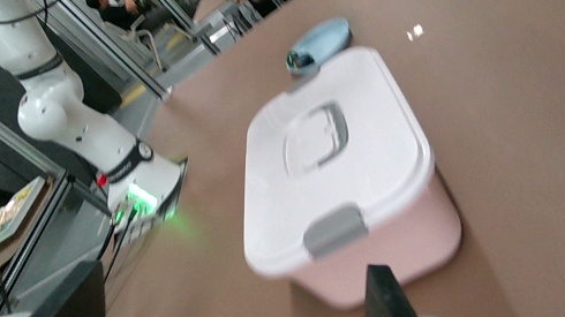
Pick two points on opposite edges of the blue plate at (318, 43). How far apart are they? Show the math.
Physical span ≈ 18.3 cm
Opposite edges: (290, 70), (348, 22)
Span in pixels = √((348 - 290)² + (70 - 22)²) = 75 px
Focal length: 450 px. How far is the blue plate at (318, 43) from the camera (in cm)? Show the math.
Depth = focal length · physical span / span in pixels = 450 · 18.3 / 75 = 109.8 cm
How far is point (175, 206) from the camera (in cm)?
104.1
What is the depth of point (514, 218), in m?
0.492
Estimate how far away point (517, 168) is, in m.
0.533
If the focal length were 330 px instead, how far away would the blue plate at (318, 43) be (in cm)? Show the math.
Depth = focal length · physical span / span in pixels = 330 · 18.3 / 75 = 80.5 cm
